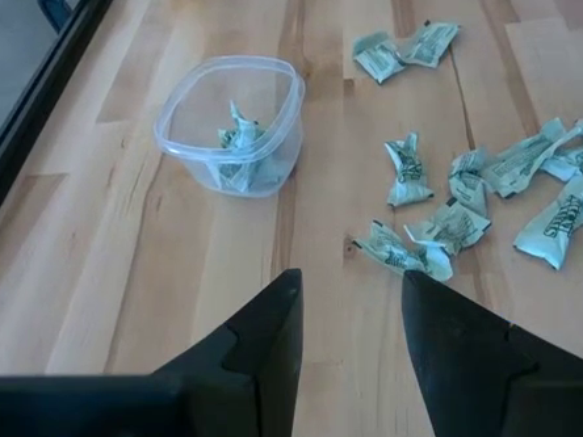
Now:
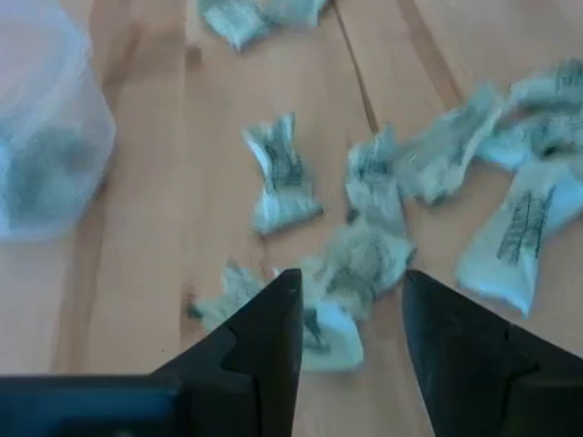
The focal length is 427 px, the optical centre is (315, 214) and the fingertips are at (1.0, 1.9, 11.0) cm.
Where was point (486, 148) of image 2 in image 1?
[548, 165]
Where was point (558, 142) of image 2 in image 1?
out of view
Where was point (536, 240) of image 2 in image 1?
[569, 227]
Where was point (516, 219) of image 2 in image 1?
[560, 213]
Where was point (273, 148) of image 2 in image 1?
[403, 154]
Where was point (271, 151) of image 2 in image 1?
[402, 156]
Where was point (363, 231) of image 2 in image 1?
[458, 210]
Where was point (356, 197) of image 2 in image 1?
[455, 189]
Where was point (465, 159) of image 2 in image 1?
[531, 171]
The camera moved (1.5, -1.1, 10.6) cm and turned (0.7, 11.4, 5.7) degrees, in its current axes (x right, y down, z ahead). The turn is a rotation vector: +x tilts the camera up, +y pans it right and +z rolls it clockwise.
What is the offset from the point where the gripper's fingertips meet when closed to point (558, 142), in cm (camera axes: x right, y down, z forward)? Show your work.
In image 1: out of view, so can't triangulate
Depth ≈ 16.5 cm
Right of the camera = (x − centre x) × depth ÷ focal length = (558 − 315) × 16.5 ÷ 427 = 9.4 cm
Down from the camera = (y − centre y) × depth ÷ focal length = (142 − 214) × 16.5 ÷ 427 = -2.8 cm
Offset = (right, down, depth) − fingertips = (9.4, -2.8, 16.5) − (1.0, 1.9, 11.0) = (8.4, -4.7, 5.5) cm
Between the fingers? no
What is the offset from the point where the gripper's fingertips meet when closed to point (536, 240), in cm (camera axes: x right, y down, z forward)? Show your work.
In image 1: (569, 227)
Lens distortion: small
Without the rotation = (569, 227) rotated by (-0.7, -11.4, -5.7) degrees = (465, 212)
Disparity in x = 465 − 536 = -71 px
Pixels from centre = 465 − 315 = 150 px
Depth = (focal length × move right − pixels from centre × move ahead) ÷ disparity = (427 × 1.5 − 150 × 10.6) ÷ (-71) = (640.5 − 1590) ÷ (-71) = -949.5 ÷ (-71) = 13.4 cm
Right of the camera = (x − centre x) × depth ÷ focal length = (536 − 315) × 13.4 ÷ 427 = 6.9 cm
Down from the camera = (y − centre y) × depth ÷ focal length = (240 − 214) × 13.4 ÷ 427 = 0.8 cm
Offset = (right, down, depth) − fingertips = (6.9, 0.8, 13.4) − (1.0, 1.9, 11.0) = (5.9, -1.1, 2.4) cm
Between the fingers? no
